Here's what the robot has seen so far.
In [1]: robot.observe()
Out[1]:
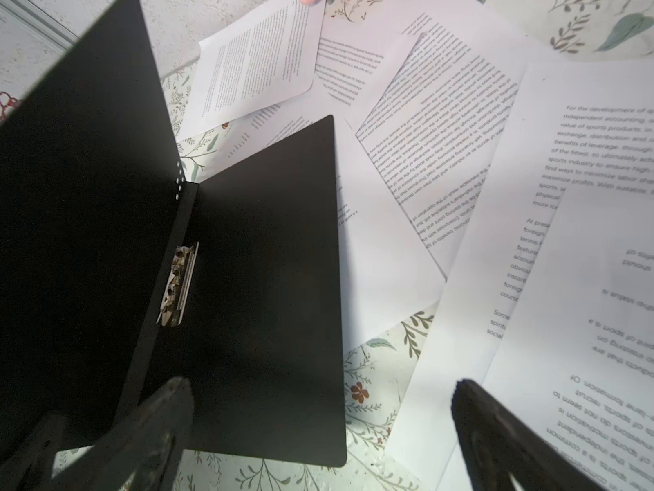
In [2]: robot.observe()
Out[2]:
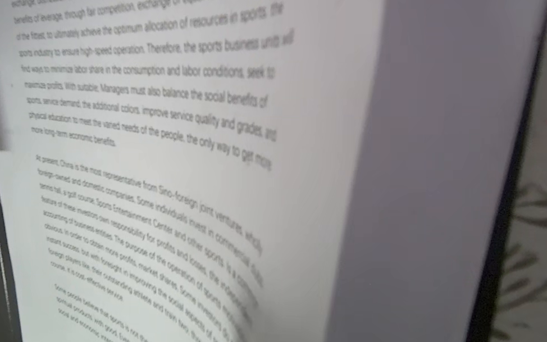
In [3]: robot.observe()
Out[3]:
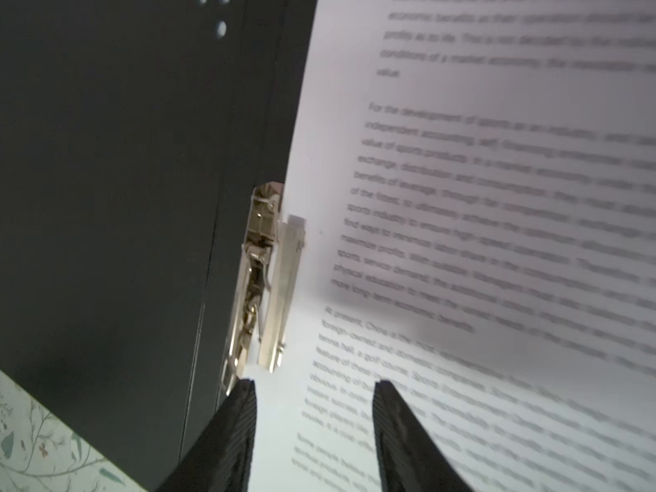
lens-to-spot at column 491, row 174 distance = 107 millimetres
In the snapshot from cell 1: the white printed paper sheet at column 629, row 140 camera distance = 175 millimetres
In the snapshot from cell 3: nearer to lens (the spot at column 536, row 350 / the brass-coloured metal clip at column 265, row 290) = the spot at column 536, row 350
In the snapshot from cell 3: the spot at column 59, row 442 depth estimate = 214 millimetres
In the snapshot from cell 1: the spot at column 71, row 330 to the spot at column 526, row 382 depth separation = 39 millimetres
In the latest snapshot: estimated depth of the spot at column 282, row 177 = 134 millimetres
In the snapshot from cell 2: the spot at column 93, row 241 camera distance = 155 millimetres
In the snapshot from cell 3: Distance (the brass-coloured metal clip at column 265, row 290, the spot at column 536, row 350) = 118 millimetres
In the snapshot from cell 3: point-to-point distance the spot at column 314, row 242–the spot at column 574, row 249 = 99 millimetres
